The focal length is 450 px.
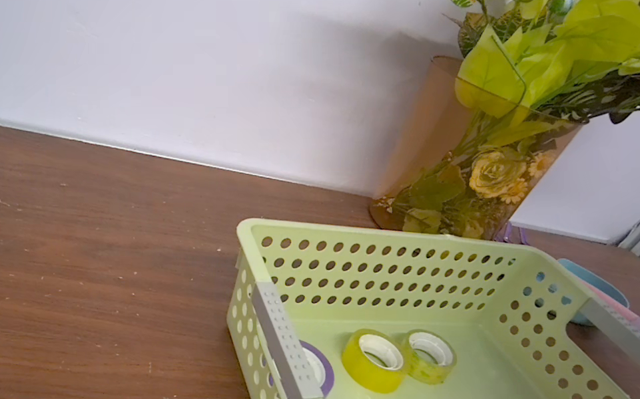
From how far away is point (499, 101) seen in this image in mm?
502

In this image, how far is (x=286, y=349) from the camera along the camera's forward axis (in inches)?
8.57

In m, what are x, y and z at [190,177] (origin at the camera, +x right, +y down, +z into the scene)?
(-0.153, -0.023, 0.522)

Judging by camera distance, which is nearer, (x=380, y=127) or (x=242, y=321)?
(x=242, y=321)

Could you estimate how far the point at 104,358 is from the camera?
0.860ft

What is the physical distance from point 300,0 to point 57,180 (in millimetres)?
312

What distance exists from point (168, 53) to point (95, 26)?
0.262 ft

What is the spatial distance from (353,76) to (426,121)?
0.10 meters

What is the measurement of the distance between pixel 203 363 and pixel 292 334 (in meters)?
0.10

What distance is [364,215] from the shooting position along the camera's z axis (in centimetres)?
61.0

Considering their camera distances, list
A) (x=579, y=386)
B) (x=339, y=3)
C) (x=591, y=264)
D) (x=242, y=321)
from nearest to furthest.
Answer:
(x=242, y=321), (x=579, y=386), (x=339, y=3), (x=591, y=264)

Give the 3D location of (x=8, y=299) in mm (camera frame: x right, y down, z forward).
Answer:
(-216, 62, 269)

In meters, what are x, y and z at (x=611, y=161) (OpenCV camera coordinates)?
(0.417, -0.038, 0.813)

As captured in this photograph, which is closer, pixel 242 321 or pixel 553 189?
pixel 242 321

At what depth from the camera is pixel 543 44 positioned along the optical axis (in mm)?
481

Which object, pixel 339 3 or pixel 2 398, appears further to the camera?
pixel 339 3

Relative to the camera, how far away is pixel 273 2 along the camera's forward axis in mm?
530

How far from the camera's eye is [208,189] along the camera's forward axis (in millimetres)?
514

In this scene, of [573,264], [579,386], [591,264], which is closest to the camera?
[579,386]

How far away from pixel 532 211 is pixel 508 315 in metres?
0.40

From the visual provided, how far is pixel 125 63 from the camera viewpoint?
0.50 metres

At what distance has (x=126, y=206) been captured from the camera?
42.2 cm

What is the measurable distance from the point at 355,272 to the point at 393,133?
299mm
